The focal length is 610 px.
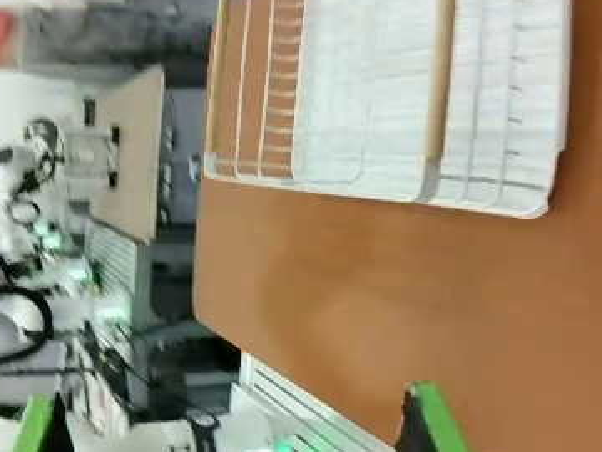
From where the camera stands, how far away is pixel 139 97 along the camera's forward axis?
85.21 inches

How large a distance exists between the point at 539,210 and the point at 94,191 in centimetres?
251.0

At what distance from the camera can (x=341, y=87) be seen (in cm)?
77.4

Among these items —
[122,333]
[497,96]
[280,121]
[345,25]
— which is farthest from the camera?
[122,333]

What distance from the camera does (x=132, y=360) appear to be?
197.7cm

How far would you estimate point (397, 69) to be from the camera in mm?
672

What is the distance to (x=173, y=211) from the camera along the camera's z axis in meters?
2.059

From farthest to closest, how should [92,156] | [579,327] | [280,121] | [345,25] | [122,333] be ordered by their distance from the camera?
[92,156], [122,333], [280,121], [345,25], [579,327]

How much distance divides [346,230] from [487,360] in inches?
10.90

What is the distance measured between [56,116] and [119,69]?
1.660 metres

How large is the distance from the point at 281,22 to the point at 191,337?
1429mm

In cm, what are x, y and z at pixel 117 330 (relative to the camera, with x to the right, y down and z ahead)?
(-61.4, 35.1, 196.9)

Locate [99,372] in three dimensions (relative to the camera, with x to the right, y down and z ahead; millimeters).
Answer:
(-788, 575, 2260)

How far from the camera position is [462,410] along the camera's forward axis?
539 mm

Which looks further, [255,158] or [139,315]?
[139,315]

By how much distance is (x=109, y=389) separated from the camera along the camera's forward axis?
7.006 ft

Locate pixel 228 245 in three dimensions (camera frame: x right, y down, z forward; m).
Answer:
(-0.127, 0.033, 1.064)

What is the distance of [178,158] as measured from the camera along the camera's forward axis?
206.0cm

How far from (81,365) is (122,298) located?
2.266 ft

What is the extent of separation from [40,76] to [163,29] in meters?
0.638

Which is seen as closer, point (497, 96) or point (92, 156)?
point (497, 96)

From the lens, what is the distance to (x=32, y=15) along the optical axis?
245.8cm

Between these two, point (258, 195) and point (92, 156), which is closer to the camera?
point (258, 195)
